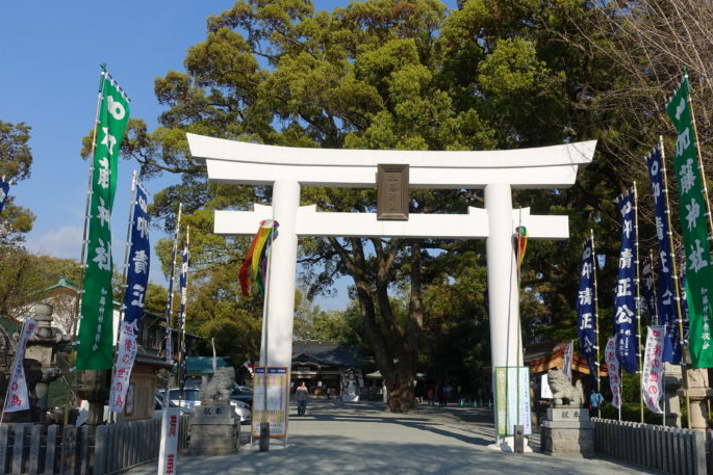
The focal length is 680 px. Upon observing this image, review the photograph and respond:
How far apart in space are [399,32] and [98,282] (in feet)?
56.3

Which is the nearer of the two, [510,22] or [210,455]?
[210,455]

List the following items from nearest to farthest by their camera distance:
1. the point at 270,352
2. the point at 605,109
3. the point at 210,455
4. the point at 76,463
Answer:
1. the point at 76,463
2. the point at 210,455
3. the point at 270,352
4. the point at 605,109

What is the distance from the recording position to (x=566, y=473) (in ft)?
33.4

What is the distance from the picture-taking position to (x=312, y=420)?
21295 mm

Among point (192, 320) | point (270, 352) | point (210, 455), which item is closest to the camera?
point (210, 455)

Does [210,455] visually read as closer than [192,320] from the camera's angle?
Yes

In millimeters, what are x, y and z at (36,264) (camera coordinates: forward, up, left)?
(32345, -1292, 15058)

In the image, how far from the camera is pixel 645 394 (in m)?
11.7

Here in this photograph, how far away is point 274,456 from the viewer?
11660 mm

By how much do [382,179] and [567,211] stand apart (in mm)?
7394

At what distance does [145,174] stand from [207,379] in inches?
515

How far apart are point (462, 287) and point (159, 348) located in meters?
16.8

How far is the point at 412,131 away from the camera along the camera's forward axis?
20564 millimetres

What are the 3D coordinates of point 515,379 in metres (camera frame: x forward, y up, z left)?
(13.61, -2.87, -3.20)

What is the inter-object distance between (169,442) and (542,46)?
59.4 ft

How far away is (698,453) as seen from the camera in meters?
9.01

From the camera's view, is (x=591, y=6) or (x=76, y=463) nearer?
(x=76, y=463)

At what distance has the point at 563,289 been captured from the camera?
24.1 meters

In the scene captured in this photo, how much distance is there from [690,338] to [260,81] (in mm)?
17675

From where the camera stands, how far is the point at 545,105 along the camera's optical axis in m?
20.1

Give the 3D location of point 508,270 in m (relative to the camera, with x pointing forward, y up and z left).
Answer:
(15.25, -0.75, -3.40)

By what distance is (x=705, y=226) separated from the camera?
9.67 m
